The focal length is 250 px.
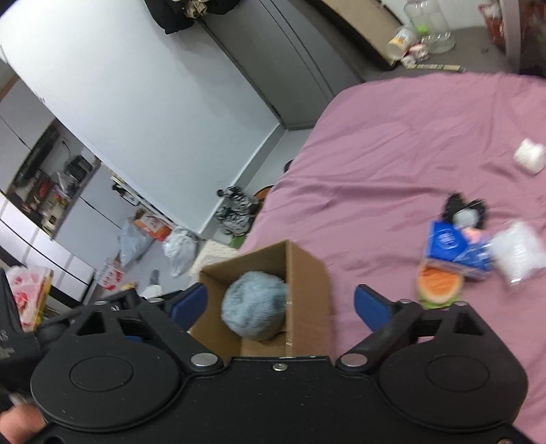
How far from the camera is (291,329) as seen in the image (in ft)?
0.693

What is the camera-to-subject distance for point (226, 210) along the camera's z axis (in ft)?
4.090

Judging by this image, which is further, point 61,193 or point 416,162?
point 61,193

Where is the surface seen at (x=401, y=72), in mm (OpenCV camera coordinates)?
(337, -424, 556)

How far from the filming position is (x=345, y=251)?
33.4 centimetres

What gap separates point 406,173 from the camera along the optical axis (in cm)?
33.4

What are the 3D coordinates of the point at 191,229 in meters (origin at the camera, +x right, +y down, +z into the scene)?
(-0.490, 0.024, 1.370)

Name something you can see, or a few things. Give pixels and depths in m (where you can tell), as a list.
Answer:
- orange-and-green plush (439, 283): 0.211 m
- clear bag (519, 253)
- sheet (392, 143): 0.381 m
- blue pack (450, 244): 0.207 m

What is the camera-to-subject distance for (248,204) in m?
1.267

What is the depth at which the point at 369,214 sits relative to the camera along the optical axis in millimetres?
340

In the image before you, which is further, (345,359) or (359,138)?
(359,138)

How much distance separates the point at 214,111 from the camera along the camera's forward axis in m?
1.315

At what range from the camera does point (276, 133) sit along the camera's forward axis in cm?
161.9

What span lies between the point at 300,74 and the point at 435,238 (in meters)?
1.274

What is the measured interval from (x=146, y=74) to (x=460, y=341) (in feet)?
4.751

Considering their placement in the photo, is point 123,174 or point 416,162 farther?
point 123,174

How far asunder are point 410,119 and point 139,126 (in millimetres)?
1196

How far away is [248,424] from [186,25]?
1.539 meters
